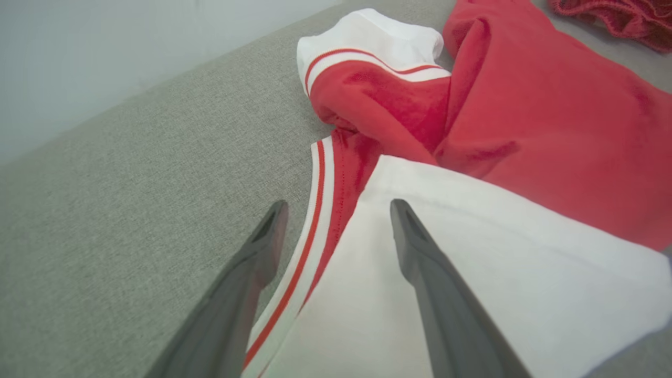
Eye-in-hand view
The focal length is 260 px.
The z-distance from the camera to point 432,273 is 0.07 m.
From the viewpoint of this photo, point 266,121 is 0.19 m away.
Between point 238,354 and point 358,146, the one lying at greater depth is point 358,146.
